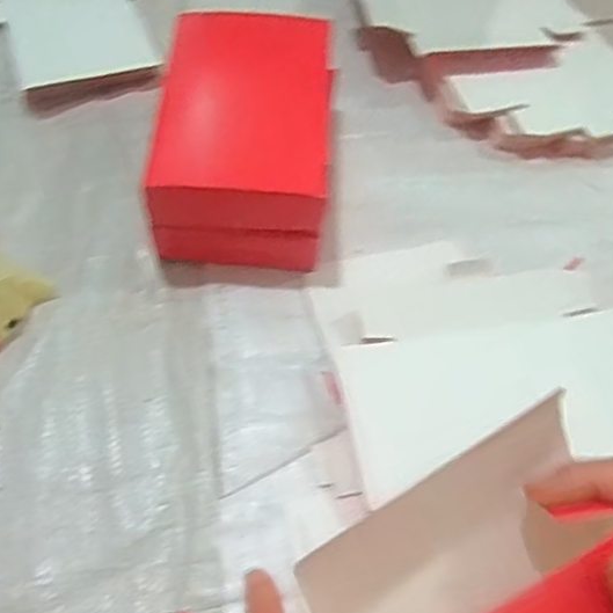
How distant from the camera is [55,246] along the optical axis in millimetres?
542

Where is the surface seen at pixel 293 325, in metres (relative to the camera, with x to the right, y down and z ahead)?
(-0.010, 0.014, 0.523)

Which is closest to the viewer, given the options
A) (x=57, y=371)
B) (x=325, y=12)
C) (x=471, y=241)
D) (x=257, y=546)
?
(x=257, y=546)

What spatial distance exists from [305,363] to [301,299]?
5.4cm

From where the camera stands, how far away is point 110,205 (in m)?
0.565

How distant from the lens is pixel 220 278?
1.786 feet

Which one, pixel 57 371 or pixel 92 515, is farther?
pixel 57 371

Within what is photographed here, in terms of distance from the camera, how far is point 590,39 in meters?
0.667

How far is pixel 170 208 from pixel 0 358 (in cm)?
16.5

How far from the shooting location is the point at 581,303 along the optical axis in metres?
0.538

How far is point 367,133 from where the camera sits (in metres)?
0.628

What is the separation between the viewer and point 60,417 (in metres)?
0.470

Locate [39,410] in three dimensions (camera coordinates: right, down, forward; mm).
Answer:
(-186, 73, 472)

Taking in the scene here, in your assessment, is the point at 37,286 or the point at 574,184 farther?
the point at 574,184

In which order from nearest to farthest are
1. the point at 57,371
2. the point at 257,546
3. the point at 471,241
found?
the point at 257,546, the point at 57,371, the point at 471,241

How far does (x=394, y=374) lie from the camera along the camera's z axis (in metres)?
0.495

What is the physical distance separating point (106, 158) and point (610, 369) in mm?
428

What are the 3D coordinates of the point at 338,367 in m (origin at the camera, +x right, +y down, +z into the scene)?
(0.022, 0.044, 0.494)

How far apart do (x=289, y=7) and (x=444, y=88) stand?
0.615 feet

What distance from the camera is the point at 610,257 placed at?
1.854 ft

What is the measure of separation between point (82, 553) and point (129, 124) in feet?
1.192

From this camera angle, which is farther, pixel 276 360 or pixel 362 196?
pixel 362 196

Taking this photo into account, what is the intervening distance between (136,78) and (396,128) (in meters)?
0.237
